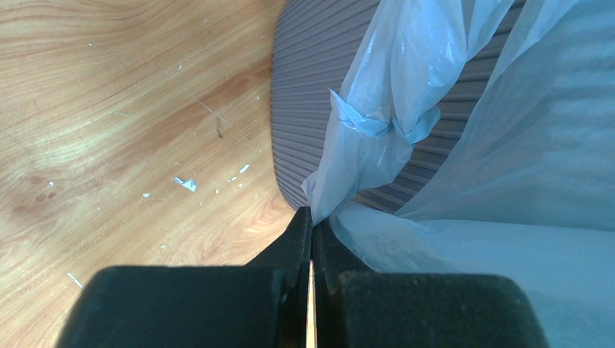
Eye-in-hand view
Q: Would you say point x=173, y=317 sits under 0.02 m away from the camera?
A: no
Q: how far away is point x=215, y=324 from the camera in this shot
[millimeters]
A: about 30 mm
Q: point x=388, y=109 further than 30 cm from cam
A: no
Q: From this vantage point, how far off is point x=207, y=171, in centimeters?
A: about 22.9 cm
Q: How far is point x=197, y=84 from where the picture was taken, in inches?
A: about 8.4 in
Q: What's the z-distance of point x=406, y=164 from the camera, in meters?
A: about 0.140 m
